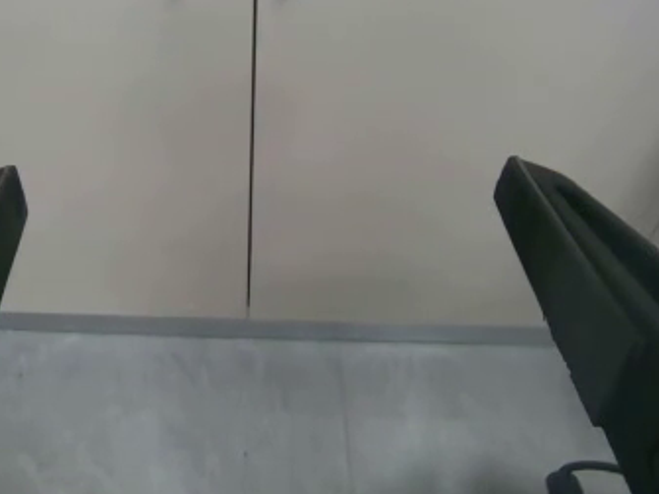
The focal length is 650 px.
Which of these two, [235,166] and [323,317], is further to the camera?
[323,317]

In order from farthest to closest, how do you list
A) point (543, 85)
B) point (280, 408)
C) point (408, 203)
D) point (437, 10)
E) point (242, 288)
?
point (280, 408) > point (242, 288) > point (408, 203) > point (543, 85) > point (437, 10)

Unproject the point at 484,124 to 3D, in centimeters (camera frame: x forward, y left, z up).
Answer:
(56.2, -12.6, 10.3)

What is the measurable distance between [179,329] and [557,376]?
478mm

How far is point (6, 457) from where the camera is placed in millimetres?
700

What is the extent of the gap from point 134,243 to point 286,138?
0.202 metres

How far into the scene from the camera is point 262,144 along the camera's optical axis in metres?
0.558

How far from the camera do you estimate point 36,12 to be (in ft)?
1.455

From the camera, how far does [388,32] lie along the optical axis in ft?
1.600

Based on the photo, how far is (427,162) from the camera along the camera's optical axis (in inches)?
23.09

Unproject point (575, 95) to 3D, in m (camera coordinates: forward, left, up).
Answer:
(0.547, -0.192, 0.122)

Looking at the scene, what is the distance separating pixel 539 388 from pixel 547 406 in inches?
0.90

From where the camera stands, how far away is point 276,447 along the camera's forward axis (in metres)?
0.764

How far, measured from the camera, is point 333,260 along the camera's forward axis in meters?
0.678

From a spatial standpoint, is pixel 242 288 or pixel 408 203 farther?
pixel 242 288

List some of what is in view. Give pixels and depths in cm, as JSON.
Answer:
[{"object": "floor", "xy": [239, 439], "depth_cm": 76.1}]

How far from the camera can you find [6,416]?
0.728 metres

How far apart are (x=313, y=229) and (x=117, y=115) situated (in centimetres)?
22.3
